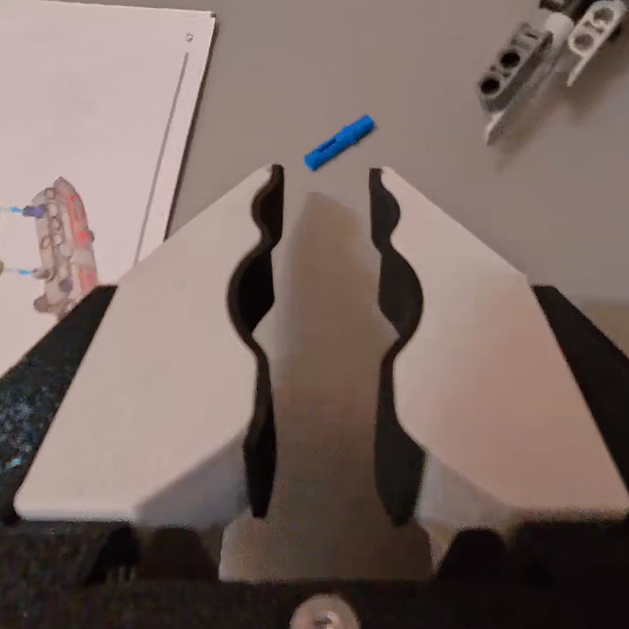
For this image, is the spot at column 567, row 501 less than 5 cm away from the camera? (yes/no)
No.
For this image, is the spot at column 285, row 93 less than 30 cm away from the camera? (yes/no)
Yes.
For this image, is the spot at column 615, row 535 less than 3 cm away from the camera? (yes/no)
No.
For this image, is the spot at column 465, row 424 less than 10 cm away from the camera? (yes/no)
Yes.
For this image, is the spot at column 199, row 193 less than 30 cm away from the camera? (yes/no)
Yes.
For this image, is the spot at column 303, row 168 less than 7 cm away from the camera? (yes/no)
No.
